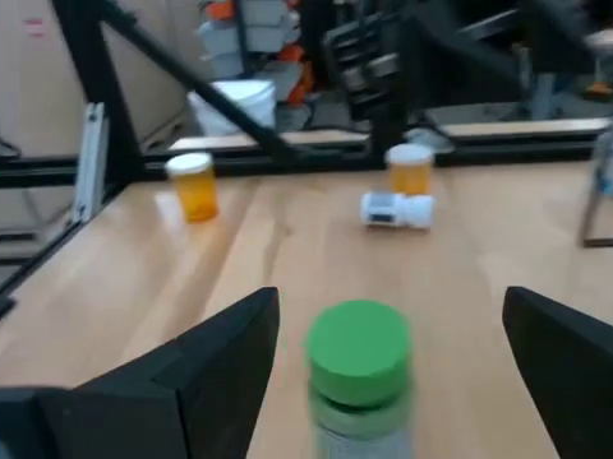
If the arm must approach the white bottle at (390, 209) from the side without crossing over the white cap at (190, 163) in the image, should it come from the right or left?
right
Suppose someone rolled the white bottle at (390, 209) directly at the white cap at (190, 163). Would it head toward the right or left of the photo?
left
